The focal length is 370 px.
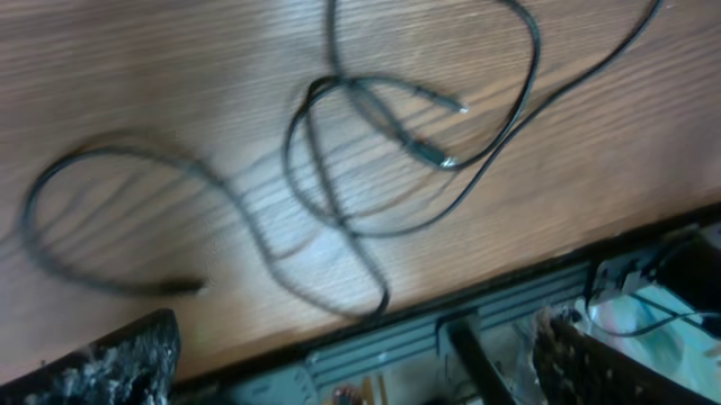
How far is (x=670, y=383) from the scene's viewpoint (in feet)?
0.203

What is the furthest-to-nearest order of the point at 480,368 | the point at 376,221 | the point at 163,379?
1. the point at 480,368
2. the point at 376,221
3. the point at 163,379

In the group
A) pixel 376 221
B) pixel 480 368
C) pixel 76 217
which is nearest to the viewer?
pixel 76 217

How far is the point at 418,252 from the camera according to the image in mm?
329

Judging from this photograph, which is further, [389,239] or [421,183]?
[389,239]

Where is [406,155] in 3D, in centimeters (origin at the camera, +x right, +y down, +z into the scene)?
(3.3, -3.5, 27.4)

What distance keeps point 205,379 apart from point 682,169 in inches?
19.67

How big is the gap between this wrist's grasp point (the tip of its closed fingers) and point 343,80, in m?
0.178

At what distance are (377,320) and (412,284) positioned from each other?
5.0 cm

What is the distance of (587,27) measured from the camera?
0.842 ft

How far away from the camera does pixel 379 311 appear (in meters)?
0.357

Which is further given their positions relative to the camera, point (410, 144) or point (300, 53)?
point (410, 144)

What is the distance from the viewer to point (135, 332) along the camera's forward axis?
7.8 cm

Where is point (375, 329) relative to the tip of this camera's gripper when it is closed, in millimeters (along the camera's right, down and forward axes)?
(14, 87, 256)

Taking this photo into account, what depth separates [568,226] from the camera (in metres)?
0.364

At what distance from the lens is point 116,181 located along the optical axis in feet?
0.752

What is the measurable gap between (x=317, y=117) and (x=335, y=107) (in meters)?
0.014

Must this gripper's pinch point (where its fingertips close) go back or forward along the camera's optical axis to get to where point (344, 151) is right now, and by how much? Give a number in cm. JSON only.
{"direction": "forward", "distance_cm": 16.4}

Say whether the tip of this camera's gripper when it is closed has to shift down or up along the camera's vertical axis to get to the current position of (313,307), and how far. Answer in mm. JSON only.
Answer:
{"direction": "down", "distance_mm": 61}

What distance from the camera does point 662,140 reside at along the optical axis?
334mm

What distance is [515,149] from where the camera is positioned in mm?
297

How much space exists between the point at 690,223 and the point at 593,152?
181 millimetres

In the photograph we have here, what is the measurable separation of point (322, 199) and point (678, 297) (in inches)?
14.12

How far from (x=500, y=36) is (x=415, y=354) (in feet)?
0.991

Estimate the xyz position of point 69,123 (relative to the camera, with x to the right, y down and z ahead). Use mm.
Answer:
(-166, -46, 206)

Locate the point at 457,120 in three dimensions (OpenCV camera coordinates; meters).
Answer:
(0.071, -0.061, 0.269)
